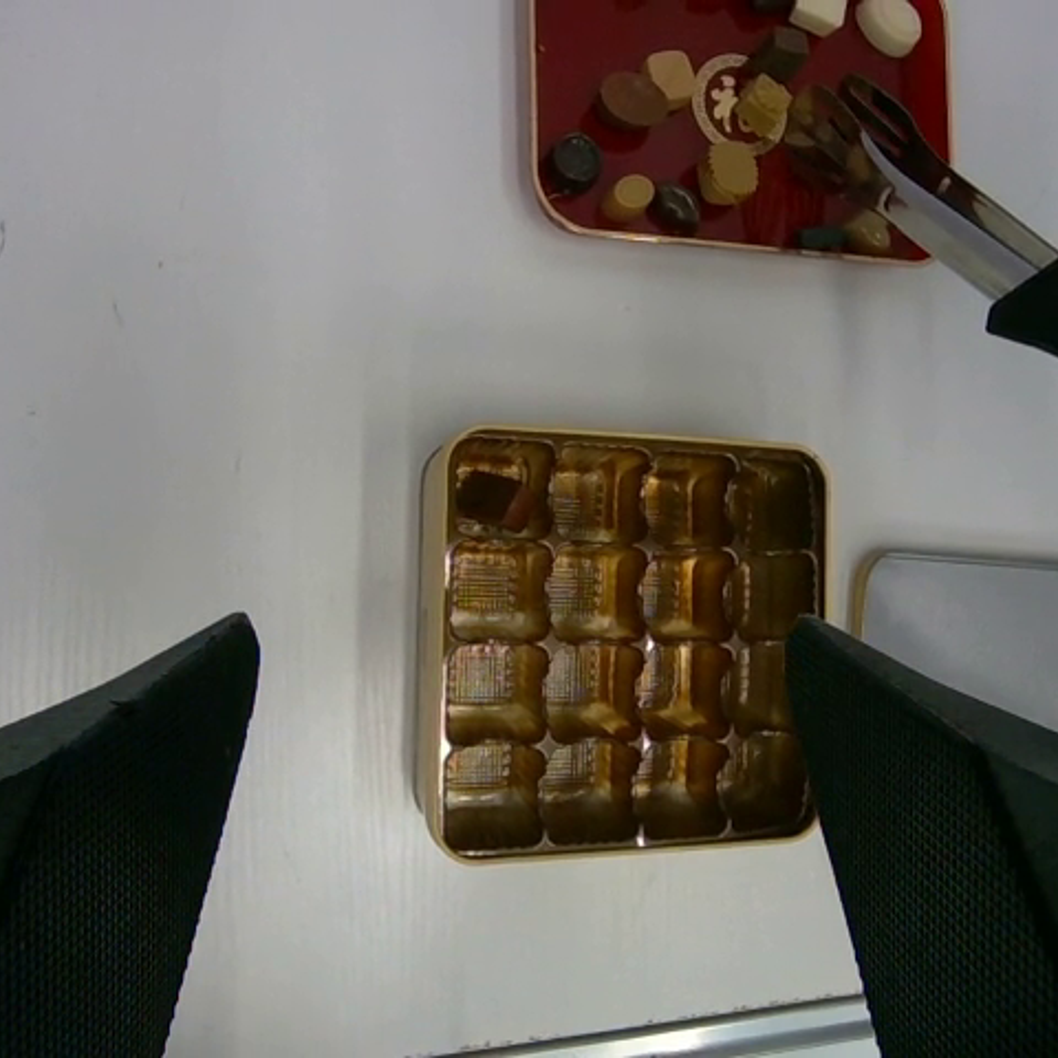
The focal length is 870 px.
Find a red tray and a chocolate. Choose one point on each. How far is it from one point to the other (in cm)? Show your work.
Red tray: pixel (585, 38), depth ≈ 42.9 cm
Chocolate: pixel (574, 159), depth ≈ 41.4 cm
Difference in the image plane ≈ 6.8 cm
Depth difference = 42.9 - 41.4 = 1.5 cm
Total distance = sqrt(difference in the image plane^2 + depth difference^2) = sqrt(6.8^2 + 1.5^2) = 7.0 cm
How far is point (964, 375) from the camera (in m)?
0.49
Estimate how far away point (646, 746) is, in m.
0.40
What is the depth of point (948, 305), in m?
0.49
